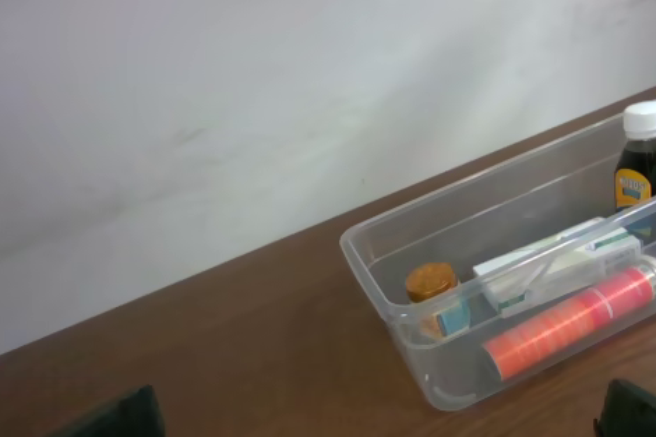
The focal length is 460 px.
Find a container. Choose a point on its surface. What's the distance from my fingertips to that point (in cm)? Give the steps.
Where the fingertips would meet: pixel (378, 408), depth ~ 9.5 cm
Container: pixel (533, 196), depth ~ 39.2 cm
Forward = object depth - fingertip depth = 39.2 - 9.5 = 29.7 cm
Right of the fingertips ~ 13.1 cm
Down from the fingertips ~ -7.8 cm
Total distance = sqrt(forward**2 + right**2 + down**2) = sqrt(29.7**2 + 13.1**2 + (-7.8)**2) = 33.4 cm
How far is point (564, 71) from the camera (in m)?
0.660
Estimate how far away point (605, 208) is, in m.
0.416
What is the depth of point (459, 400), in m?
0.300
